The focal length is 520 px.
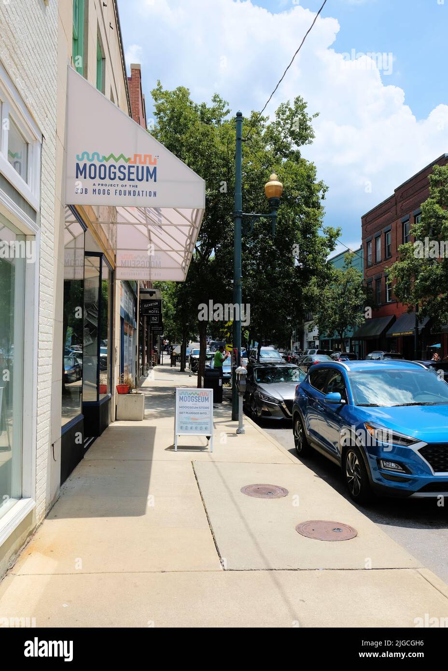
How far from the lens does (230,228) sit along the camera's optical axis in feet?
51.6

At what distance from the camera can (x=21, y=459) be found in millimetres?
4504

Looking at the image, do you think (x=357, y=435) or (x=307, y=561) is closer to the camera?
(x=307, y=561)

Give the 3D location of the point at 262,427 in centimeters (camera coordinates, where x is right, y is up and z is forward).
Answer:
(95, -228, 1283)

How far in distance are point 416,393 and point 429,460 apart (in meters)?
1.61

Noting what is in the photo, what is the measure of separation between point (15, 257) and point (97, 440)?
5426 millimetres

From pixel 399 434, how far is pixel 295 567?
2.13 m

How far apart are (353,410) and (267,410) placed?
19.7ft

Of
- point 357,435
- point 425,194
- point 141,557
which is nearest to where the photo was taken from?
point 141,557

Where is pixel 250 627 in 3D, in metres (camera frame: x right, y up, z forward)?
(0.16, -1.80, 3.20)

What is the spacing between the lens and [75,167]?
5891 mm

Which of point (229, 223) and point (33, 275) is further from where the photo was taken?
point (229, 223)

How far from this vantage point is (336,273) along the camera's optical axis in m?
20.6

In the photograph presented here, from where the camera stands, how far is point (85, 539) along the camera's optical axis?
4590mm

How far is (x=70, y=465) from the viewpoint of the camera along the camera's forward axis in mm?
6711

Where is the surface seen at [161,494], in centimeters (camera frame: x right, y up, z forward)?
(-73, -186, 609)

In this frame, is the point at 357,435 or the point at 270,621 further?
the point at 357,435

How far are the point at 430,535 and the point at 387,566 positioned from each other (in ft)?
4.24

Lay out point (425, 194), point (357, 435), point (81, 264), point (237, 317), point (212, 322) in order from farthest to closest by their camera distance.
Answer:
point (425, 194), point (212, 322), point (237, 317), point (81, 264), point (357, 435)

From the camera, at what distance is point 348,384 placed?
23.4 ft

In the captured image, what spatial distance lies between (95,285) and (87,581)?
621cm

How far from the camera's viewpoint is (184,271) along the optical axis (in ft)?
38.1

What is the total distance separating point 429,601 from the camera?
3.60 m
